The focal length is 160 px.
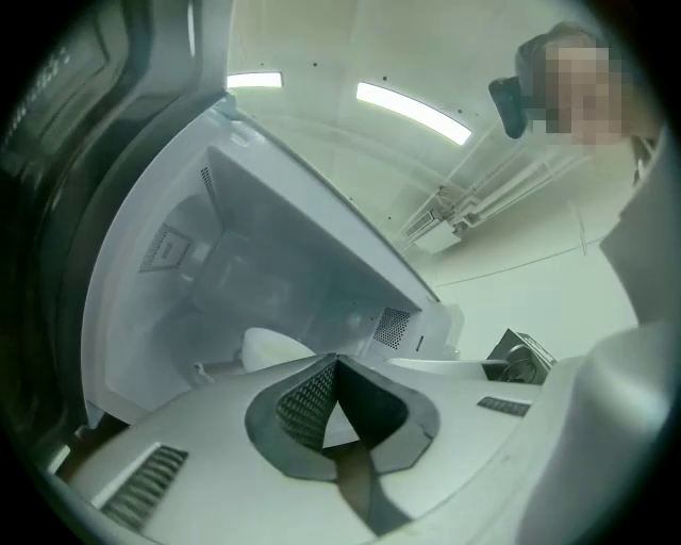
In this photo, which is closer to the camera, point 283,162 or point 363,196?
point 283,162

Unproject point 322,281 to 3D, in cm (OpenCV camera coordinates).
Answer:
(-4.4, 1.9, 39.0)

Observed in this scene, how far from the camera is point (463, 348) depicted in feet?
5.345

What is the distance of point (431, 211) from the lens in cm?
244.1

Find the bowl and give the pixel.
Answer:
(271,347)

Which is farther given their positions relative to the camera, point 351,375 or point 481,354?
point 481,354

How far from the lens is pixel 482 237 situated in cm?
204.1

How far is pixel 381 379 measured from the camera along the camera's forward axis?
0.230ft

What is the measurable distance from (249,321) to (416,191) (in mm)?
3199

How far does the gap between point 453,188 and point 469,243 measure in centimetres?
96.0

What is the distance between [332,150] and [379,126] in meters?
1.018

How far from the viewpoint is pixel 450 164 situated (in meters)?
1.846

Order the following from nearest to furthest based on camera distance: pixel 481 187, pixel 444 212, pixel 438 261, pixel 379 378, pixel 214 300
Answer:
pixel 379 378
pixel 214 300
pixel 481 187
pixel 444 212
pixel 438 261

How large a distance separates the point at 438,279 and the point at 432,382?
10.960 ft

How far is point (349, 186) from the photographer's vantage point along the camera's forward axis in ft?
10.617

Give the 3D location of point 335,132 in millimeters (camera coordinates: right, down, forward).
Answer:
(-87, -2361, 2176)

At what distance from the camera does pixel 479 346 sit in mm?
1424

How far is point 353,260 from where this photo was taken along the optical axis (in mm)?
146
